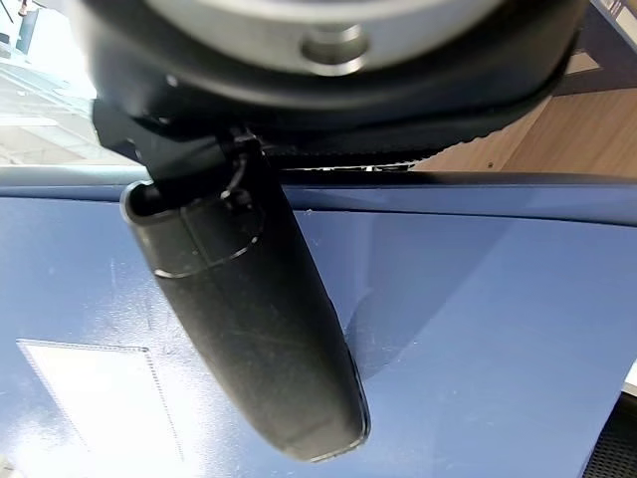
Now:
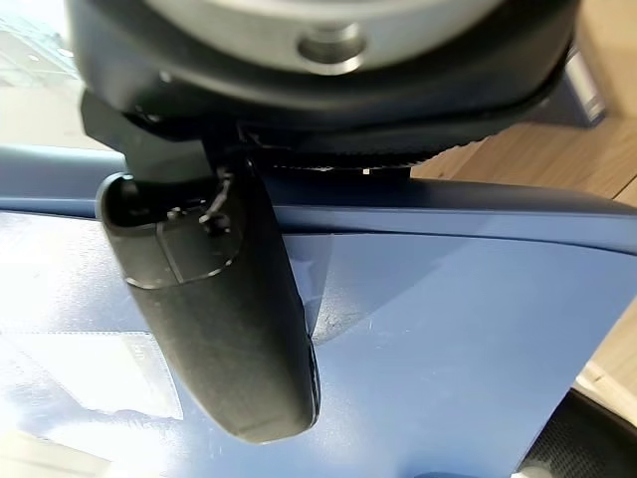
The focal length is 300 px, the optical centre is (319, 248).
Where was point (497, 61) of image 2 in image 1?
on the gripper
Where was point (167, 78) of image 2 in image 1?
on the gripper
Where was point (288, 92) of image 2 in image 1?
on the gripper
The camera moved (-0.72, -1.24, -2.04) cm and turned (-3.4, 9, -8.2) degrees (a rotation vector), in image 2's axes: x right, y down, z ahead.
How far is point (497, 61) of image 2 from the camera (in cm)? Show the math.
Match in image 1: it moves with the camera, so can't triangulate
Depth by eye ≈ 4.6 cm
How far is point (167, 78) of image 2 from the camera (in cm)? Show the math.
Match in image 1: it moves with the camera, so can't triangulate
Depth by eye ≈ 4.7 cm
